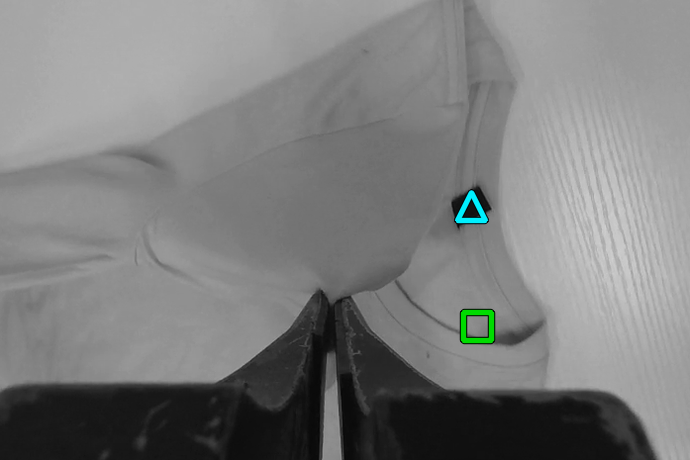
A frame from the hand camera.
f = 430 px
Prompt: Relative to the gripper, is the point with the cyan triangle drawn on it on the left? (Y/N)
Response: N

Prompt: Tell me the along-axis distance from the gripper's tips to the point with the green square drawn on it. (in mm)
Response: approximately 49 millimeters

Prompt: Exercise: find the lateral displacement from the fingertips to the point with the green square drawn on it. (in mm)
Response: 87 millimeters right

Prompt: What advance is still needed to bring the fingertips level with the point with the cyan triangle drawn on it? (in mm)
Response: approximately 96 millimeters

